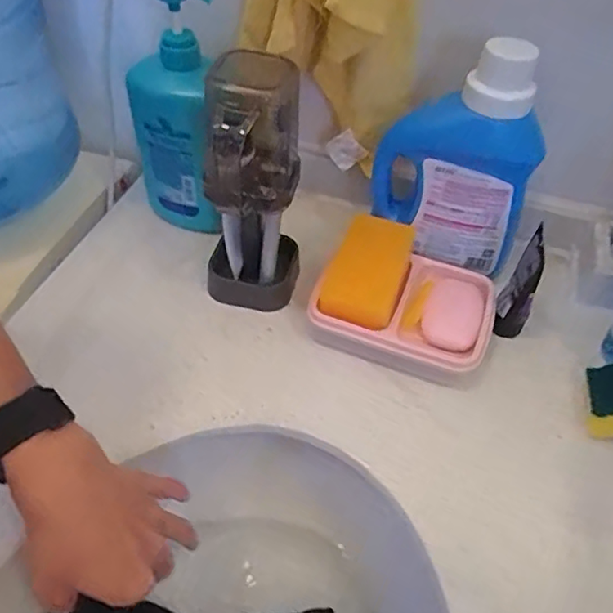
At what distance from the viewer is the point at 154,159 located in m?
0.565

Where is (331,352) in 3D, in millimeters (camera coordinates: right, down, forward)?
(23, 42, 524)

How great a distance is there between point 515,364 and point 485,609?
0.223m

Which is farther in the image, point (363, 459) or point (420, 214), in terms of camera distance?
point (420, 214)

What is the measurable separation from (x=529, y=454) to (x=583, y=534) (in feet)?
0.221

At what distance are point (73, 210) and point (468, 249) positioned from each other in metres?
0.475

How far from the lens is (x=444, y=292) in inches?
21.04

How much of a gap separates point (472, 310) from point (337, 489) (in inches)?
8.27

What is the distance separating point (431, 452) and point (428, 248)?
20.1cm

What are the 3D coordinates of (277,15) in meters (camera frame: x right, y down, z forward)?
(-0.026, -0.257, 0.504)

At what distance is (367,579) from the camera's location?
513 millimetres

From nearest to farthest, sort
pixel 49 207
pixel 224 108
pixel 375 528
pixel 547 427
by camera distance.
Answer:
pixel 224 108 → pixel 547 427 → pixel 375 528 → pixel 49 207

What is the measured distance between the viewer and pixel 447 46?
1.924 feet

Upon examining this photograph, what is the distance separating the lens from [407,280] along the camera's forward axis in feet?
1.810

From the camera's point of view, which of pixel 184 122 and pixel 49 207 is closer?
pixel 184 122

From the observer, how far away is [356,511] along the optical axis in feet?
1.754

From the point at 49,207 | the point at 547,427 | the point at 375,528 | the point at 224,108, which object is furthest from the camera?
the point at 49,207

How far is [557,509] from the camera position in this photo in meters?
0.433

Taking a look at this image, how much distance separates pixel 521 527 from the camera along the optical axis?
1.384ft

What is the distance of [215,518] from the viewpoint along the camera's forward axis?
52.8 cm

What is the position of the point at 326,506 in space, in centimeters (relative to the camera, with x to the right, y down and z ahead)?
(1.9, 19.0, 54.1)

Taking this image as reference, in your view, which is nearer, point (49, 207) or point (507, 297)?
point (507, 297)

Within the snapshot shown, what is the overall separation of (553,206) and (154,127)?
0.405m
